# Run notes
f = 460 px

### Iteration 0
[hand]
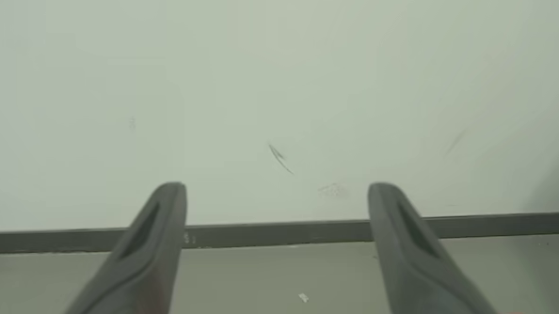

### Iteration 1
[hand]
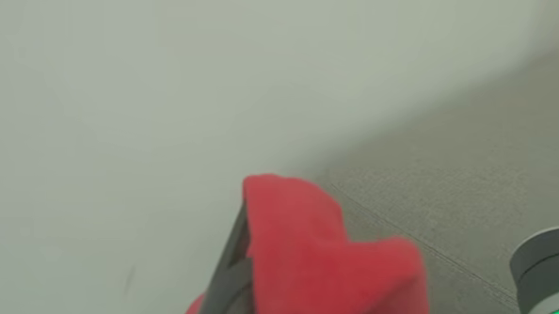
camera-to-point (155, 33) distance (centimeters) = 49.8
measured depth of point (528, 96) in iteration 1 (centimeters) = 71.6
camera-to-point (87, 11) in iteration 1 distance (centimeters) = 44.5
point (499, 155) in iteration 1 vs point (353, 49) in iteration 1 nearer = point (499, 155) in iteration 1
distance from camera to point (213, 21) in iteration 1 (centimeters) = 53.5
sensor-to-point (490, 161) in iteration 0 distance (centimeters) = 69.1
